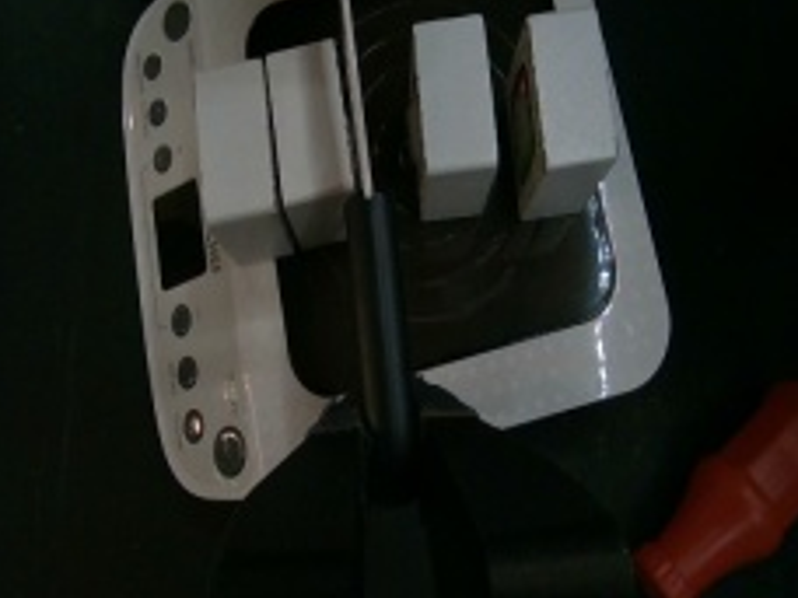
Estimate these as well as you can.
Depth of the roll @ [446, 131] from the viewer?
Approximately 6.4in.
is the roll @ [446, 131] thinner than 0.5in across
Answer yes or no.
no
